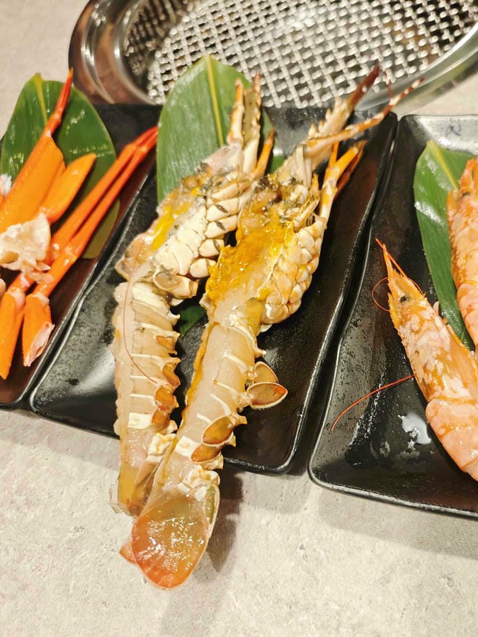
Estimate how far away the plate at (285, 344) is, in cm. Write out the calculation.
Edges: (391, 113), (273, 473)
True size ≈ 20.8 cm
Size in pixels = sqrt((391 - 273)^2 + (473 - 113)^2) = 379 px
Focal length ≈ 560 px
Distance = focal length * true size / size in pixels = 560 * 20.8 / 379 = 30.7 cm
